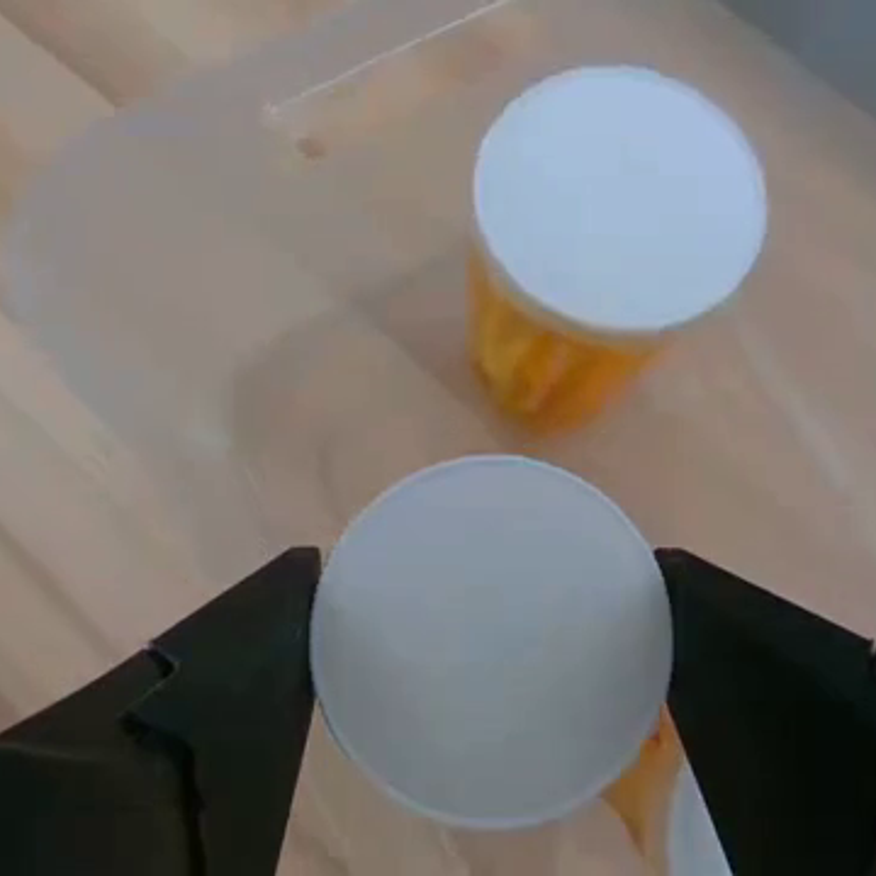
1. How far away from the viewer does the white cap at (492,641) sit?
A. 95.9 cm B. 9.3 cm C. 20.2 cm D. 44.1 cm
B.
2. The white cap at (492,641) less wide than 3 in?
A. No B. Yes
B.
